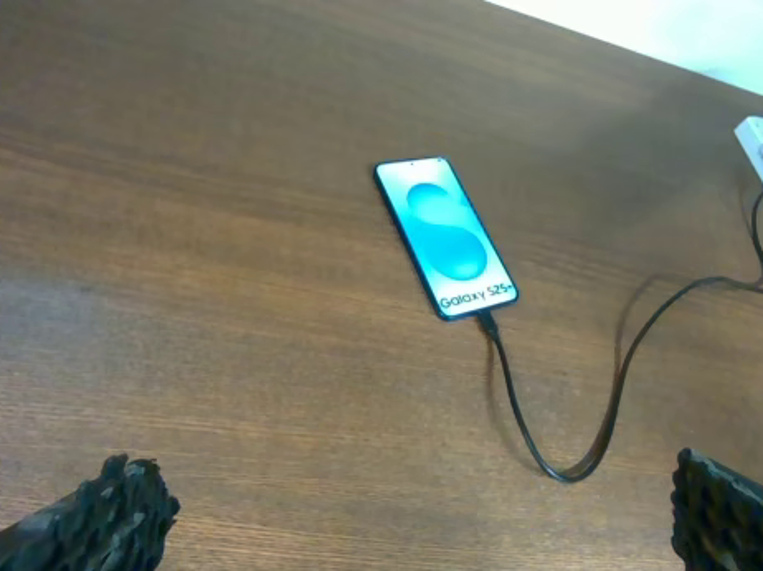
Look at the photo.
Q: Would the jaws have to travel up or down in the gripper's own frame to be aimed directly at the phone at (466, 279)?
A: Down.
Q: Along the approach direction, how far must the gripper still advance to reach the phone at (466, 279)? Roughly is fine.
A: ~33 cm.
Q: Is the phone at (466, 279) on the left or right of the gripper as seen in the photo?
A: Right.
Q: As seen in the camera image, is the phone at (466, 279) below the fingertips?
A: No.
